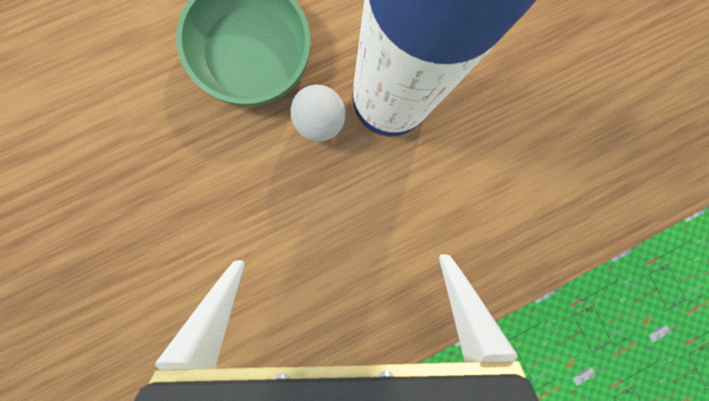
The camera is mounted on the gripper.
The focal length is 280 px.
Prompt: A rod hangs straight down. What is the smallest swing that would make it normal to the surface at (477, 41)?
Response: 90°.

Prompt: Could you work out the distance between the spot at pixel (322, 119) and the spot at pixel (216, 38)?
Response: 13 centimetres.

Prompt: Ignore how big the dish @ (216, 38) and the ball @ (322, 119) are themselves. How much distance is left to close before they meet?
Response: 1 centimetre.

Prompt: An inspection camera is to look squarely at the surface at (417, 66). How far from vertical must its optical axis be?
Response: 90°.

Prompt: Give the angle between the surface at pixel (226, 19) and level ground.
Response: 1°.

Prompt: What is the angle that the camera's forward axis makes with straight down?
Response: 4°.

